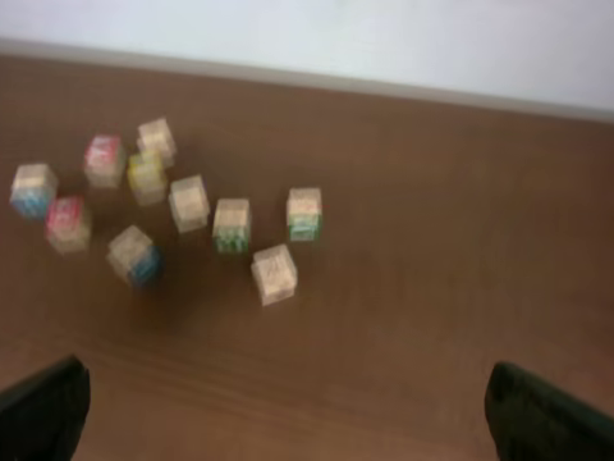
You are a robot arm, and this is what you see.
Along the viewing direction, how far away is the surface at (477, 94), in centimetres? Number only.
53.7

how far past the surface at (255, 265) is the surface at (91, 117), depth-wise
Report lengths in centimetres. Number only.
14.8

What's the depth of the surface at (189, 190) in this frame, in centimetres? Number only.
40.6

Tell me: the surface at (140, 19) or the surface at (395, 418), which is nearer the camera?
surface at (395, 418)

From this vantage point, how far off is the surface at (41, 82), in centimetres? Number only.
54.9

